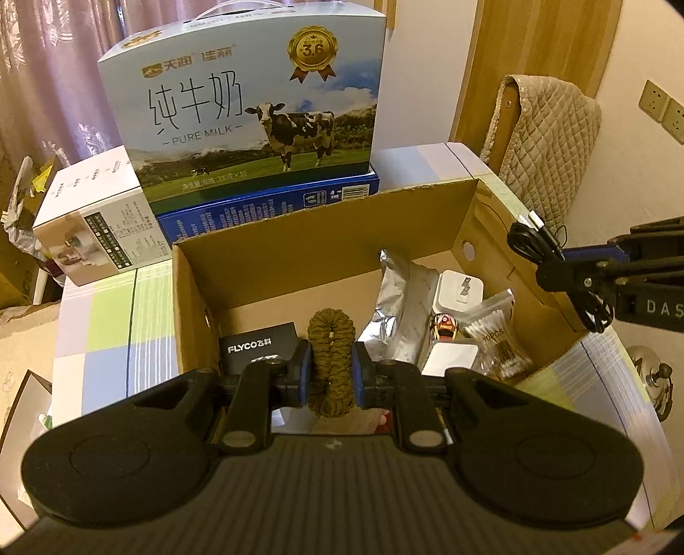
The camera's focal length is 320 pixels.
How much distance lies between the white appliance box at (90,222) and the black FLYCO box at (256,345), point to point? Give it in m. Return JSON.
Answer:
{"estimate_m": 0.262}
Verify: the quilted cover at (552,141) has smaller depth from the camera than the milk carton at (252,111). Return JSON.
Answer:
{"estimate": false}
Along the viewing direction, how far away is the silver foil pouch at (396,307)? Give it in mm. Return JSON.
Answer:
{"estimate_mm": 309}
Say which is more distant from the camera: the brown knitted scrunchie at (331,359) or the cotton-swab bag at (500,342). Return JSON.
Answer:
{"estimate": "cotton-swab bag"}
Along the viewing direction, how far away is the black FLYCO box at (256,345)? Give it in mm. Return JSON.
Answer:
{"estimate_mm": 296}
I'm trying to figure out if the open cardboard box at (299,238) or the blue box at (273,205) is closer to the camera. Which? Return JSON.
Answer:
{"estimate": "open cardboard box"}
